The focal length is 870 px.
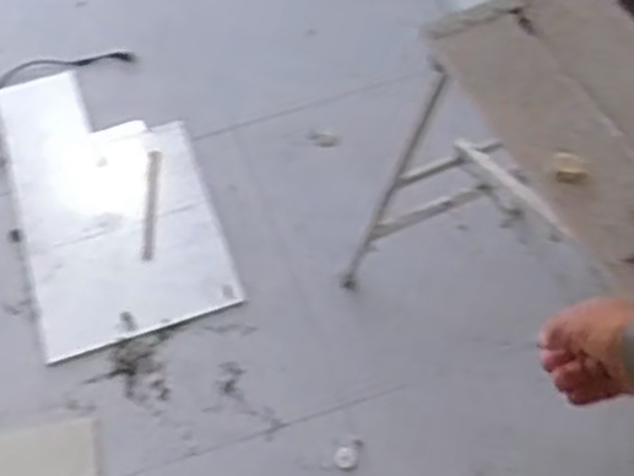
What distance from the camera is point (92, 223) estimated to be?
189.7 centimetres

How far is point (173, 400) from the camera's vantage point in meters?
1.70

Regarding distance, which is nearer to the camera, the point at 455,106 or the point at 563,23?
the point at 563,23

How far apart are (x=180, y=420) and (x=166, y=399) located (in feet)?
0.19

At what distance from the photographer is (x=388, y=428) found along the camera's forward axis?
1.62m

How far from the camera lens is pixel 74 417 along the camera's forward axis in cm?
168.4

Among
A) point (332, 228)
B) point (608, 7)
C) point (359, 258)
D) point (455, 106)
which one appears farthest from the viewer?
point (332, 228)

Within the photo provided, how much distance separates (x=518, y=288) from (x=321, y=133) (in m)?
0.57

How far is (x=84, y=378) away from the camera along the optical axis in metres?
1.73

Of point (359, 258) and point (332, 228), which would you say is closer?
point (359, 258)

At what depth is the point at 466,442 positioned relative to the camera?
159.4 centimetres

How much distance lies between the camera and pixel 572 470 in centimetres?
153.5

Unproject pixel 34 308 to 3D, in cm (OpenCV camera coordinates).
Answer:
(-59.4, 14.9, 180.0)

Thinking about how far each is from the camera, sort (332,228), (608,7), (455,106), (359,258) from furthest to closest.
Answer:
(332,228), (359,258), (455,106), (608,7)

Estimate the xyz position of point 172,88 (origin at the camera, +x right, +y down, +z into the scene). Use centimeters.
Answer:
(-34.6, -35.7, 205.5)

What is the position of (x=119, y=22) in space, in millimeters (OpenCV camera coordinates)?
(-494, -540, 2138)

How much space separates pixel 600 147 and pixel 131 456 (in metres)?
1.03

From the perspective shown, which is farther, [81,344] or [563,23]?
[81,344]

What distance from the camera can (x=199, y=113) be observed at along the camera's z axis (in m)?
2.02

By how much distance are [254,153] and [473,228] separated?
0.59 m

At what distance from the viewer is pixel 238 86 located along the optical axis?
2.02 metres

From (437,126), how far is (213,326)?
0.63 m

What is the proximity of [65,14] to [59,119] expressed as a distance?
0.28 m
